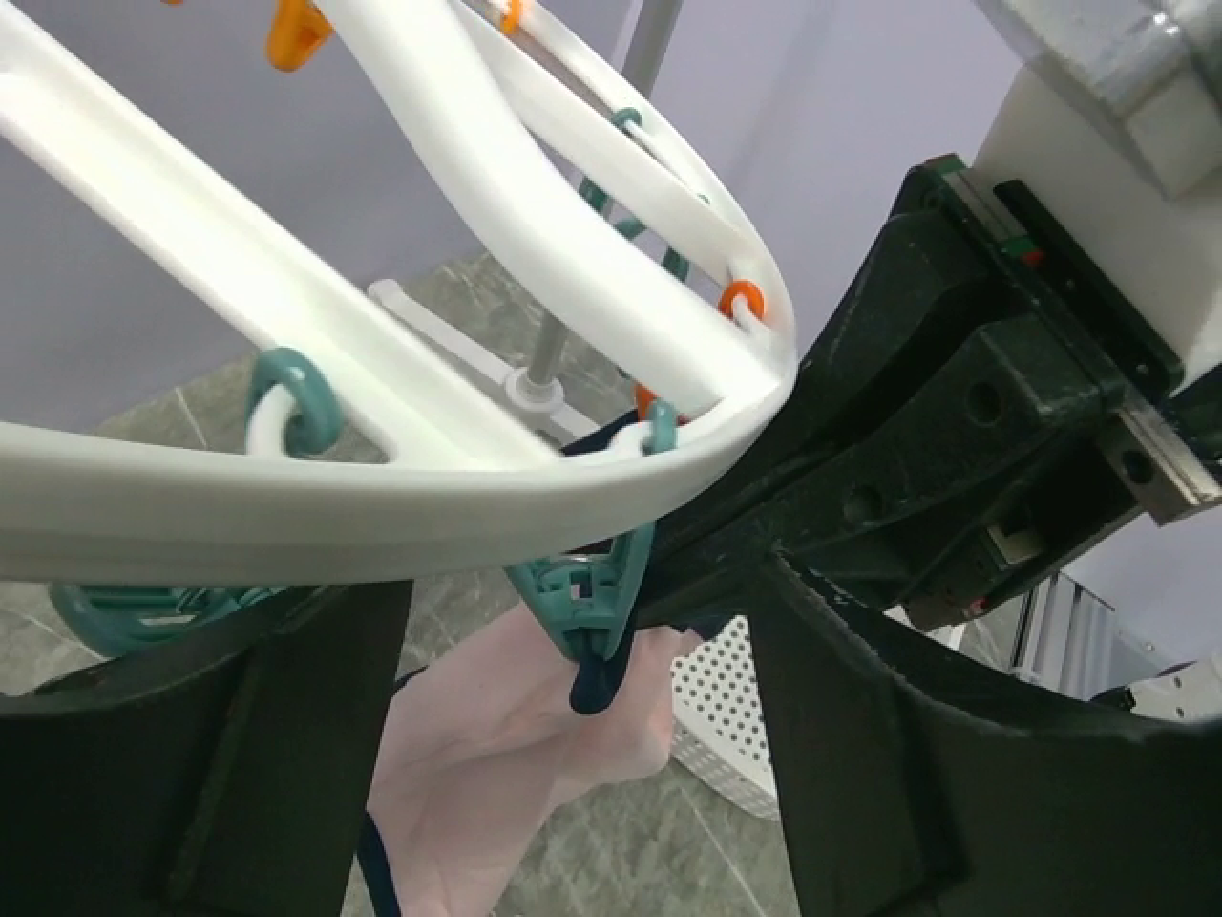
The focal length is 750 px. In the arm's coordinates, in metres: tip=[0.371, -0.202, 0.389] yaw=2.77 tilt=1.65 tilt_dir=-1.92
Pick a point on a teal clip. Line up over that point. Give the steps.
Teal clip: pixel (583, 597)
Spot straight below the gripper: (487, 735)
Offset right in the image ≈ 0.008 m
Offset up in the image ≈ 0.007 m
Image right, in the arm's axes = (cos(yaw), sin(yaw)) = (cos(2.77), sin(2.77)) = (-0.932, 0.363)
Image up, in the arm's axes = (-sin(yaw), cos(yaw)) = (-0.363, -0.932)
Move = offset right × image right + offset up × image up = 0.008 × (-0.932, 0.363) + 0.007 × (-0.363, -0.932) = (-0.010, -0.004) m
New position = tip + move = (0.371, -0.202) + (-0.010, -0.004) = (0.361, -0.206) m
Distance to move = √((-0.010)² + (-0.004)²) = 0.011 m
Lined up already (within 0.02 m)? 0.011 < 0.02, so yes
